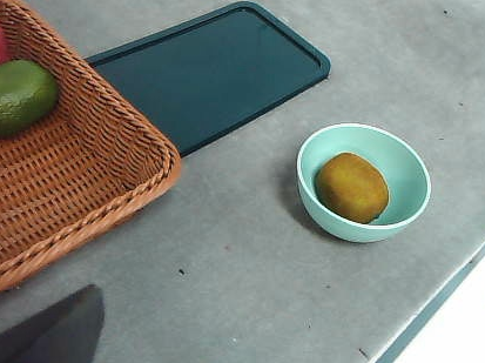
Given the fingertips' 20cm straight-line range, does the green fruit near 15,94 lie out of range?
Yes

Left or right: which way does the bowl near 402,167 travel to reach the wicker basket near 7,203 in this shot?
Left

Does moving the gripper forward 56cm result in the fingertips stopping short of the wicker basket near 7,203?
No

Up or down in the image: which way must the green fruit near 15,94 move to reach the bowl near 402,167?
Down

